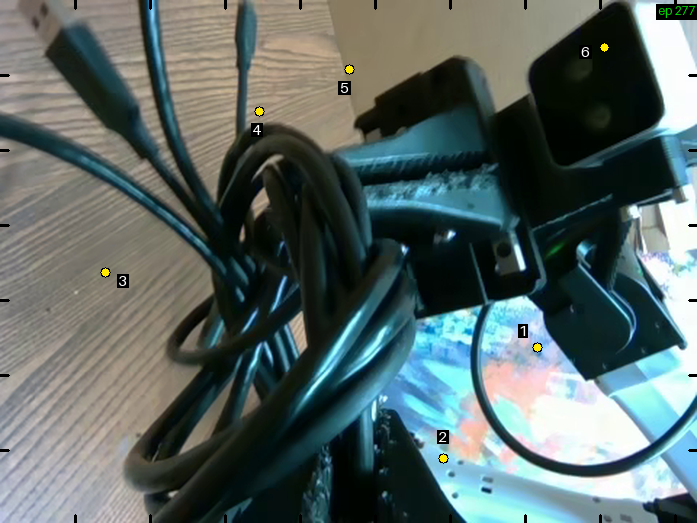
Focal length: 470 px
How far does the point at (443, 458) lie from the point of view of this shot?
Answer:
Roughly 40.8cm from the viewpoint.
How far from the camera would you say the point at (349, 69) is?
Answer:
Depth: 80.8cm.
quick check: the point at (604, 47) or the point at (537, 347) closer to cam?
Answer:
The point at (604, 47) is closest.
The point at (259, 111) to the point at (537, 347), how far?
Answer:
Straight line: 72.2cm.
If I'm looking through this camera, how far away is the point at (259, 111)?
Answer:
That's 55.4cm.
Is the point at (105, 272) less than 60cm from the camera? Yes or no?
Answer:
yes
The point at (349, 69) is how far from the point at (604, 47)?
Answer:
Just about 71.6cm.
